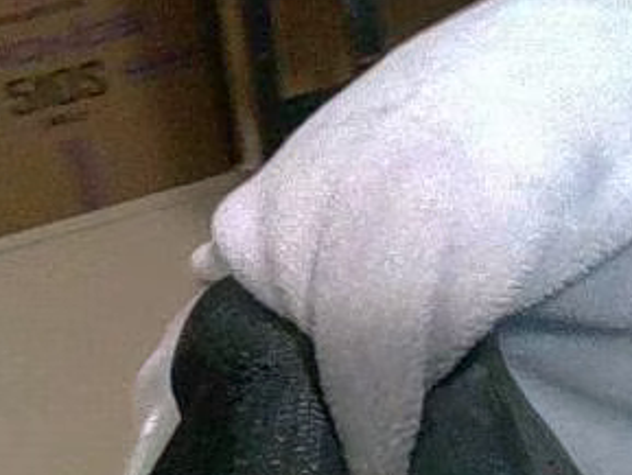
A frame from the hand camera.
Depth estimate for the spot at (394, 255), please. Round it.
Depth: 0.07 meters.
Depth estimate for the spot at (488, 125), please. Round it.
Depth: 0.08 meters.
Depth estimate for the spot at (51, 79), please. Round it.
Depth: 1.23 meters.
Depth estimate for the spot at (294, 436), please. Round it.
Depth: 0.06 meters.
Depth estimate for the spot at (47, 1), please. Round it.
Depth: 1.16 meters.
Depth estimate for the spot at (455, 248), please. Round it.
Depth: 0.07 meters.
